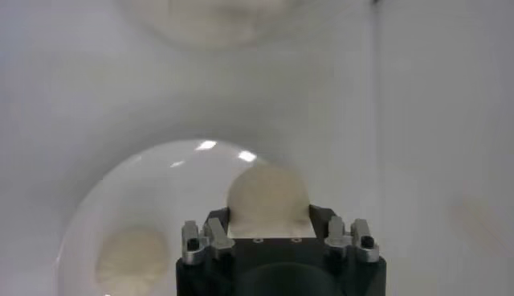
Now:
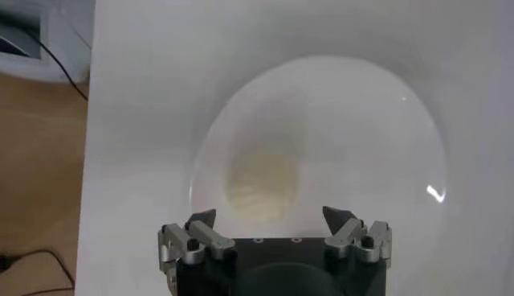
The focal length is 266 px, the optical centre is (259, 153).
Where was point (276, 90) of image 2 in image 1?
[134, 176]
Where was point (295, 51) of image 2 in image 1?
[149, 139]
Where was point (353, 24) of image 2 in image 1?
[198, 108]
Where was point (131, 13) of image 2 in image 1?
out of view
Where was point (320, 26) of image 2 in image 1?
[168, 115]
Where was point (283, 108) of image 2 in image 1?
[144, 190]
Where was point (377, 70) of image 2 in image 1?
[222, 143]
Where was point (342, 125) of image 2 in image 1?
[203, 192]
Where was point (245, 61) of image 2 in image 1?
[103, 156]
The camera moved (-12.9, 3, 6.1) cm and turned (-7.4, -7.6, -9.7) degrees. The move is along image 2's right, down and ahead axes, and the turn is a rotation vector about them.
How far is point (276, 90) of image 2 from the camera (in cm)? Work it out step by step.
Match in image 1: (134, 176)
Lens distortion: small
Without the rotation = (134, 176) rotated by (7.4, 7.6, 9.7) degrees = (175, 124)
Shift in x = 175 - 276 = -101 px
Pixels from centre = 175 - 259 = -84 px
Depth = (focal length × move right - pixels from centre × move ahead) / shift = (266 × (-12.9) - (-84) × 6.1) / (-101) = (-3431.4 - (-512.4)) / (-101) = -2919 / (-101) = 28.9 cm
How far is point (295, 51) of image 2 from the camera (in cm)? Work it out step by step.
Match in image 1: (149, 139)
Lens distortion: small
Without the rotation = (149, 139) rotated by (7.4, 7.6, 9.7) degrees = (193, 91)
Shift in x = 193 - 295 = -102 px
Pixels from centre = 193 - 259 = -66 px
Depth = (focal length × move right - pixels from centre × move ahead) / shift = (266 × (-12.9) - (-66) × 6.1) / (-102) = (-3431.4 - (-402.6)) / (-102) = -3028.8 / (-102) = 29.7 cm
